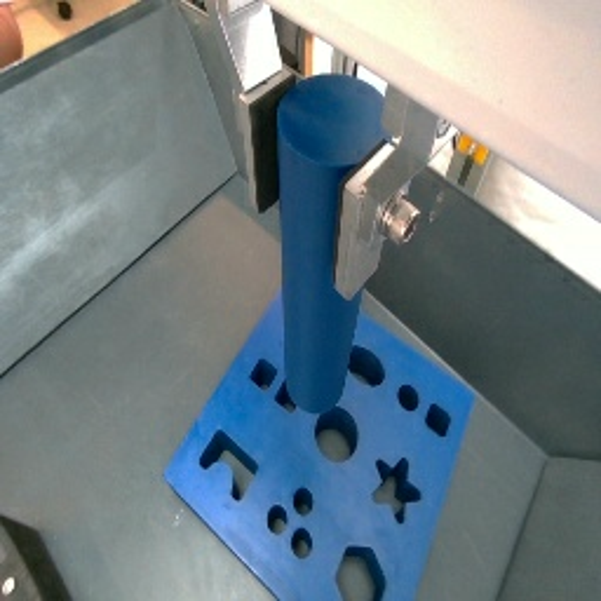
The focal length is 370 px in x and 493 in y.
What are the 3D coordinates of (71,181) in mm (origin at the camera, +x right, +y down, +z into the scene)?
(-286, -115, 468)

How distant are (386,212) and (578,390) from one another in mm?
369

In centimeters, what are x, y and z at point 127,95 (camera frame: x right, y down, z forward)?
(-23.0, -21.4, 50.5)

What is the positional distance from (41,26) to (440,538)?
8.325 ft

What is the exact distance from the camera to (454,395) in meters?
0.384

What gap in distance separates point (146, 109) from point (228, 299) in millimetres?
239

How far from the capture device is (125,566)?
354 millimetres

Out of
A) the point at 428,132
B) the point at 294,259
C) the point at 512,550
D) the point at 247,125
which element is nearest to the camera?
the point at 428,132

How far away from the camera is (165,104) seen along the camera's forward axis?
53.1 centimetres

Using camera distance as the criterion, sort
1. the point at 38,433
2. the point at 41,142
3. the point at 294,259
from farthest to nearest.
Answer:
the point at 41,142, the point at 38,433, the point at 294,259

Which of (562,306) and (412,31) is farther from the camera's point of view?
(562,306)

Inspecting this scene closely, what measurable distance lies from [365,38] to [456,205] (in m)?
0.343

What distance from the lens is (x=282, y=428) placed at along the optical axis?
0.365 metres

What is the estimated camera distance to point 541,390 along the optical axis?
0.386 meters

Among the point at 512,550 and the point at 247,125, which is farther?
the point at 512,550

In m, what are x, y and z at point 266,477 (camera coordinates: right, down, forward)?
(-0.026, 0.126, 0.344)

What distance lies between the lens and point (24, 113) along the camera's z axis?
443 mm

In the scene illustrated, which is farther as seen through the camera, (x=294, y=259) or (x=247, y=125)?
(x=294, y=259)

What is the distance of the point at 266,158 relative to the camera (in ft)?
0.455

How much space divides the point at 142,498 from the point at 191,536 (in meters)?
0.061

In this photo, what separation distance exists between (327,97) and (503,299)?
0.325 m

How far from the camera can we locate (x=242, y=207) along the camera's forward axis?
559 mm

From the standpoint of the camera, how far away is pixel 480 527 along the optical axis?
37.6 cm
